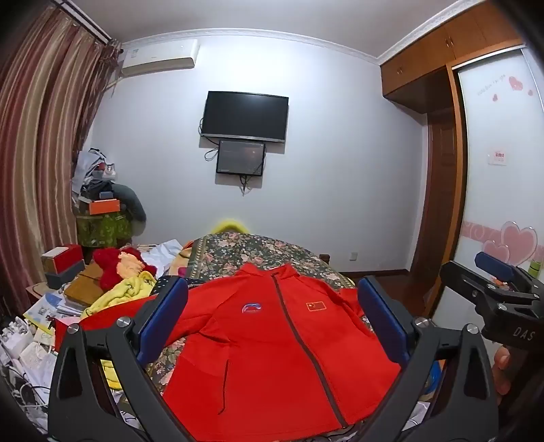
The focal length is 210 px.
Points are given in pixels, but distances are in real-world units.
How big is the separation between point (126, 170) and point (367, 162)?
2.415 metres

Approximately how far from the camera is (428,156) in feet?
6.180

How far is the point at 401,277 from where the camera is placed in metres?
2.131

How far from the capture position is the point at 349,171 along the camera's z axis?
1.907 metres

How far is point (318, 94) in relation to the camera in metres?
1.734

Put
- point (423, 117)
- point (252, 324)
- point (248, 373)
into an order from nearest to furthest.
point (248, 373), point (252, 324), point (423, 117)

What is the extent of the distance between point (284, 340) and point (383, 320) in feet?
1.495

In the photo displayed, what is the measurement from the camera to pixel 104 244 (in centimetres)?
130.5

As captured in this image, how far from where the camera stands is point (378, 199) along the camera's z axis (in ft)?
6.556

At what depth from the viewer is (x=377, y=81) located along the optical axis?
1759 millimetres

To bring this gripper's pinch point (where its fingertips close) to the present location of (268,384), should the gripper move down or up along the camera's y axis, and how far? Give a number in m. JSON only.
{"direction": "down", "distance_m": 0.274}

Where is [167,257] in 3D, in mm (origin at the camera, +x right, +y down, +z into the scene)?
(-621, 230, 1097)

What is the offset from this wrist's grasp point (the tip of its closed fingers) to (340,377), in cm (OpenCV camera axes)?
(12.8, 26.9, 16.8)

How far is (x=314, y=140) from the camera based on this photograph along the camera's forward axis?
181.6 cm

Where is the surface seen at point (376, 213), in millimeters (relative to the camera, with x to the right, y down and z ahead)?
(1097, -52, 2027)

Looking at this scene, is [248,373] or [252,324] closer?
[248,373]

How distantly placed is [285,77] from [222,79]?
0.600m

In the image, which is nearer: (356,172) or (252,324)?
(252,324)

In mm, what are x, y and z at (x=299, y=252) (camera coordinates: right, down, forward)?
(148, 191, 1158)

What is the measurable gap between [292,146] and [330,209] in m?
0.692

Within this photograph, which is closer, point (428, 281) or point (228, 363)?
point (228, 363)

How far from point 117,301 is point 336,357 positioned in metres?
0.622

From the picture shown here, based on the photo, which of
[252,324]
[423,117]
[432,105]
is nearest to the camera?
[252,324]

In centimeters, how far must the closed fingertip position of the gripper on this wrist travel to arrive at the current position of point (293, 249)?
106.0

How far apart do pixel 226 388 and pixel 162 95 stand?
2.213 m

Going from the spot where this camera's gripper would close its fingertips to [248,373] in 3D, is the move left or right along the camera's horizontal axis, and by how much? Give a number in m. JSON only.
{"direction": "left", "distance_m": 0.049}

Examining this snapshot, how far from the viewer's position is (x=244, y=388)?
11.32 inches
